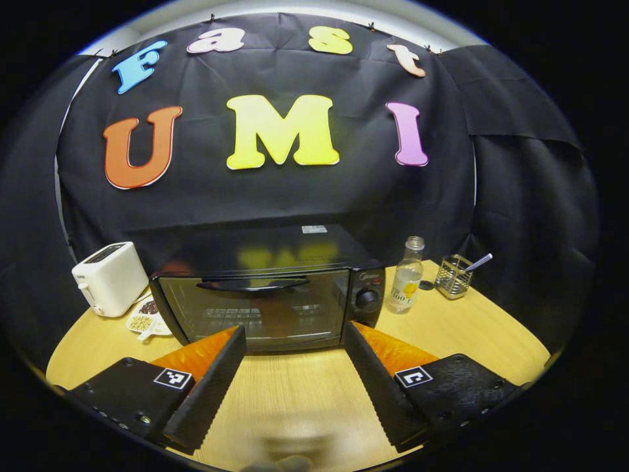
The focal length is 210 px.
(1) Which is farther out, the point at (299,287) or the point at (464,206)?
Solution: point at (464,206)
(2) how much behind the point at (251,244) is the point at (164,253)
Measure in m. Just the number.
Solution: 0.205
(3) Is it the case that the point at (319,138) is closer to the camera than the point at (320,247)?
Solution: no
(4) What's the range from the camera to the point at (339,332), in m? Just the number.
Solution: 0.299
(5) Length of the straight line joining the point at (320,247) and the point at (251,244), in m? Just the number.
Solution: 0.110
